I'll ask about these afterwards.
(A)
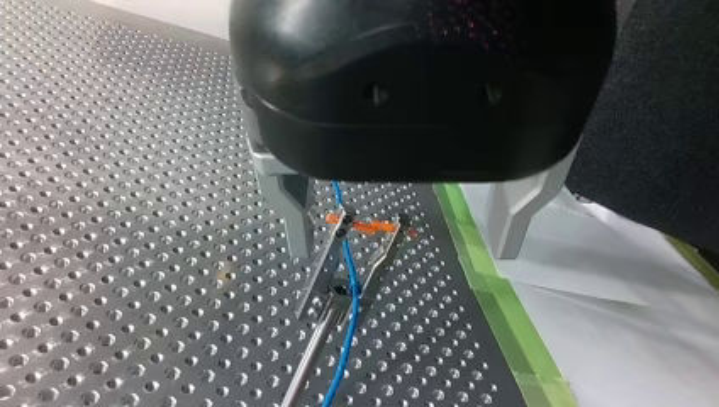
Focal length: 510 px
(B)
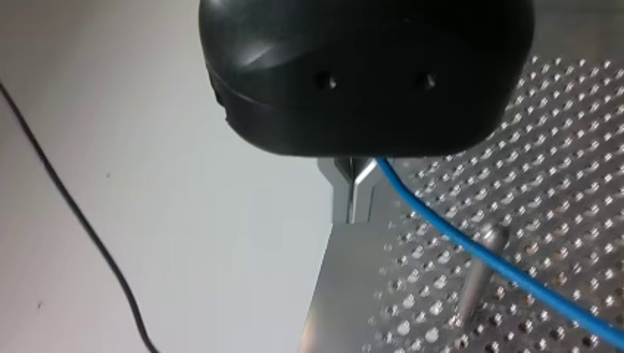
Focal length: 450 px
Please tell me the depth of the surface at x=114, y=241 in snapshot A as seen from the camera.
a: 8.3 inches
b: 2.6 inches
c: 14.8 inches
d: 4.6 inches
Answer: c
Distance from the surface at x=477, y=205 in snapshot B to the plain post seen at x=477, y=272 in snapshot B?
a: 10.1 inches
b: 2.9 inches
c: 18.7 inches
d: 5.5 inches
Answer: d
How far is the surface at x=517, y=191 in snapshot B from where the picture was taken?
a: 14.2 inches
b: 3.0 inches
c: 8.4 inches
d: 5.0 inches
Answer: a
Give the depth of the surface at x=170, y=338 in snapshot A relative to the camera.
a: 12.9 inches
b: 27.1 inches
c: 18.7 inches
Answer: a
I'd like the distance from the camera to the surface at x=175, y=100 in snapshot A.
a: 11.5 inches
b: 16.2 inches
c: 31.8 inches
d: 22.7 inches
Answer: d
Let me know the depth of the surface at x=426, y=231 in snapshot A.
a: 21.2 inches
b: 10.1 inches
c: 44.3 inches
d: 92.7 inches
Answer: a
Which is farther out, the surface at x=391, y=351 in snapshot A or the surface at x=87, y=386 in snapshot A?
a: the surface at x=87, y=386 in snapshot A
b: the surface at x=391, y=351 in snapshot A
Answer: b
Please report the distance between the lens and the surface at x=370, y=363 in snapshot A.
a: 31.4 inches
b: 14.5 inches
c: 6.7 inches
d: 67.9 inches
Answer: b
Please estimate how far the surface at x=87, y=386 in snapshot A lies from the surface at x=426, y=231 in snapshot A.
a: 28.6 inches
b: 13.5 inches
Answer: b
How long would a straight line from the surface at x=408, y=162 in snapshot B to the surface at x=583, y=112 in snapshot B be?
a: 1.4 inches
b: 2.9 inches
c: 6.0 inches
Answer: c
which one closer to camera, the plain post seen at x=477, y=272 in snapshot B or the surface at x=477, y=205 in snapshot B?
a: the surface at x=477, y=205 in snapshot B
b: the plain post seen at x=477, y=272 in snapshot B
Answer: b
